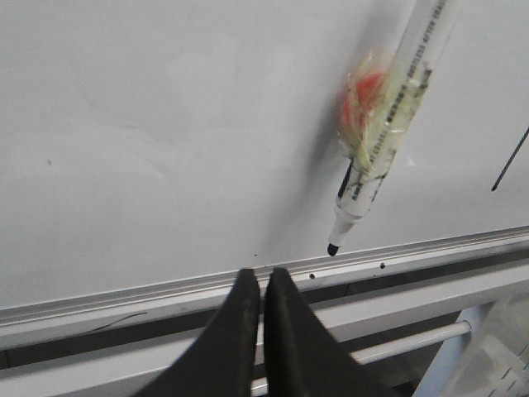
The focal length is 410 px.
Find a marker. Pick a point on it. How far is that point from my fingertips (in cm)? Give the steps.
Where the fingertips would meet: at (263, 298), depth ≈ 11.6 cm
Marker: at (384, 95), depth ≈ 14.9 cm
Forward = object depth - fingertip depth = 14.9 - 11.6 = 3.3 cm
Right of the fingertips ≈ 4.4 cm
Down from the fingertips ≈ -6.4 cm
Distance = √(forward² + right² + down²) = √(3.3² + 4.4² + (-6.4)²) = 8.4 cm
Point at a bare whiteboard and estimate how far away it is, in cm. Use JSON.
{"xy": [169, 150], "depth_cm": 14.7}
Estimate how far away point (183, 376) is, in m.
0.07
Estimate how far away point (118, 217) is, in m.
0.15
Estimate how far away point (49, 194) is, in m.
0.14
